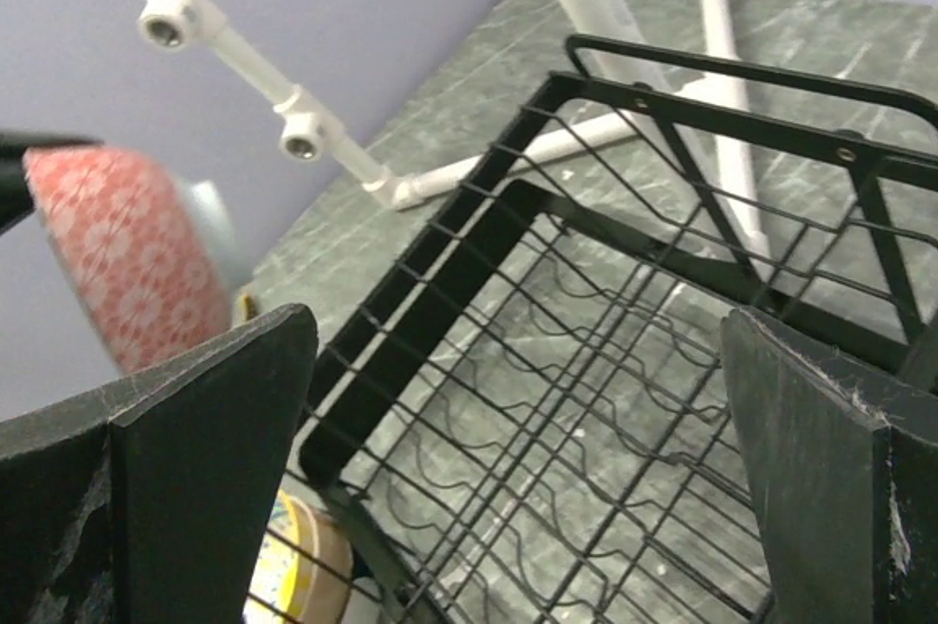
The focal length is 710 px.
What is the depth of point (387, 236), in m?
0.758
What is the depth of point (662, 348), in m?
0.515
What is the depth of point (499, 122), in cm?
77.9
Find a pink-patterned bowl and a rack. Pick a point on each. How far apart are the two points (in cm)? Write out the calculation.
Pink-patterned bowl: at (142, 234), depth ≈ 25.7 cm
Rack: at (590, 444), depth ≈ 50.1 cm
Gap across the image ≈ 23.5 cm
Depth gap = 50.1 - 25.7 = 24.4 cm
Straight-line distance = √(gap across the image² + depth gap²) = √(23.5² + 24.4²) = 33.9 cm
